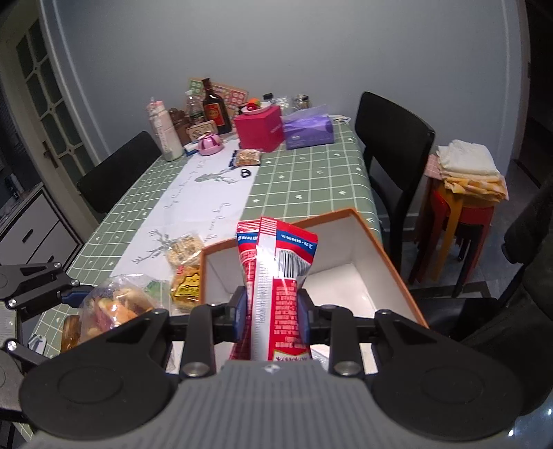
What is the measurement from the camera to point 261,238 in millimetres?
156

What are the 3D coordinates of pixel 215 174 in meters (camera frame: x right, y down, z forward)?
(-0.173, -0.174, 0.751)

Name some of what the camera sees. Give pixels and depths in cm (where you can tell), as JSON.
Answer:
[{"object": "pink box", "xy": [259, 131], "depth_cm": 74.4}, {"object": "purple tissue pack", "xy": [307, 129], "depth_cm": 71.9}, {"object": "green checked tablecloth", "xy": [304, 186], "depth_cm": 60.4}, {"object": "dried fruit bag", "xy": [114, 307]}]

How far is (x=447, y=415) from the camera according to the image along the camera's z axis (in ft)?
0.113

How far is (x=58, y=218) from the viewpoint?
1.604 m

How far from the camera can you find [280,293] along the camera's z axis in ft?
0.442

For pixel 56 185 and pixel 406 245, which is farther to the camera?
pixel 56 185

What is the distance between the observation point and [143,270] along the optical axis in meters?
0.505

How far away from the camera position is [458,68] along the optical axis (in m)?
0.683

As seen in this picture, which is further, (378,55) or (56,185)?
(56,185)

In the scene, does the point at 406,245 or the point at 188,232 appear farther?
the point at 406,245

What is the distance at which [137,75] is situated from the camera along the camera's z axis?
907mm

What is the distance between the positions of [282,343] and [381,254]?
0.642 feet

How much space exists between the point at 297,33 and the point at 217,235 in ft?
2.620

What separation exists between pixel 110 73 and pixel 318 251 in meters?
1.279

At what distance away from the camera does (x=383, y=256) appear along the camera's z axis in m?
0.270

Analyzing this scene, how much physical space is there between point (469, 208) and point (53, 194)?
2.581m

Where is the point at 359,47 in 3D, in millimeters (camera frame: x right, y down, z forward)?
(320, -689, 744)
